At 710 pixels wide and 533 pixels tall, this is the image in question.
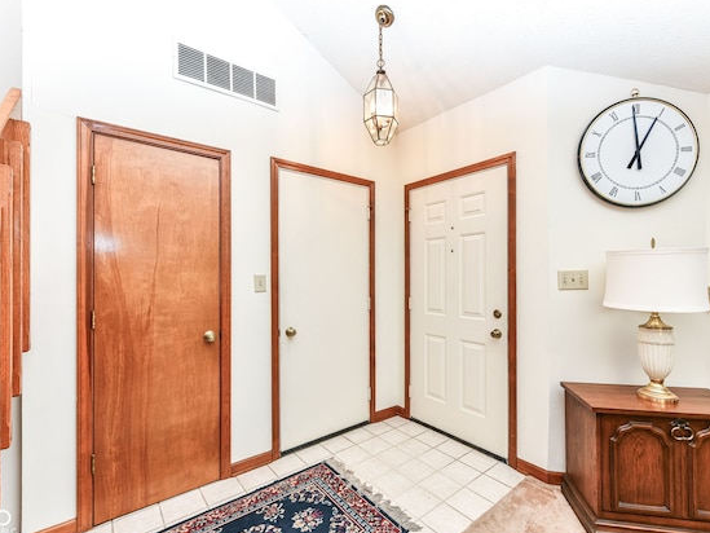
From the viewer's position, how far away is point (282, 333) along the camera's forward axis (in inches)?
91.7

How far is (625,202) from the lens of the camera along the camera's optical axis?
1.89 meters

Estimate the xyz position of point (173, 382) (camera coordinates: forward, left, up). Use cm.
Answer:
(195, 97, -63)

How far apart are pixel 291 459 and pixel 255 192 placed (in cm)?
172

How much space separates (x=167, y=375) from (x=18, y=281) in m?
0.83

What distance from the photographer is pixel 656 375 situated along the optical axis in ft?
5.35

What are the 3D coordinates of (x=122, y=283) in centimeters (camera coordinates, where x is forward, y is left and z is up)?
(181, 116, -9)

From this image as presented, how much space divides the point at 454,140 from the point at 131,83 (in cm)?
199

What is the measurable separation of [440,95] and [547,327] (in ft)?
5.68

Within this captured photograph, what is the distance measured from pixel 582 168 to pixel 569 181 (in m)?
0.09

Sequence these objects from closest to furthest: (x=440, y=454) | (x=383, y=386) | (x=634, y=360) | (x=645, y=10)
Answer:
(x=645, y=10) → (x=634, y=360) → (x=440, y=454) → (x=383, y=386)

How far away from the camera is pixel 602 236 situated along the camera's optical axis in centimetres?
195

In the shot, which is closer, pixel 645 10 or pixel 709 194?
pixel 645 10

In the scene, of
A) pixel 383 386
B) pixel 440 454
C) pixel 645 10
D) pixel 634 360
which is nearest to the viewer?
pixel 645 10

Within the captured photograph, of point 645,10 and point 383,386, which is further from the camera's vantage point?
point 383,386

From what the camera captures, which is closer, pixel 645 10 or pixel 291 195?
pixel 645 10

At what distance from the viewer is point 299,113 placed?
2423mm

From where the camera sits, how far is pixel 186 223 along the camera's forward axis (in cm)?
198

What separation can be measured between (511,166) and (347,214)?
1169 millimetres

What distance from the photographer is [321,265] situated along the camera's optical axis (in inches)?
99.1

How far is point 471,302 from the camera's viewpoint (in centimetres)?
242

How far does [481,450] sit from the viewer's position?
233cm

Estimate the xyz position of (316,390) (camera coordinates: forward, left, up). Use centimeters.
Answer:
(248, 27, -87)
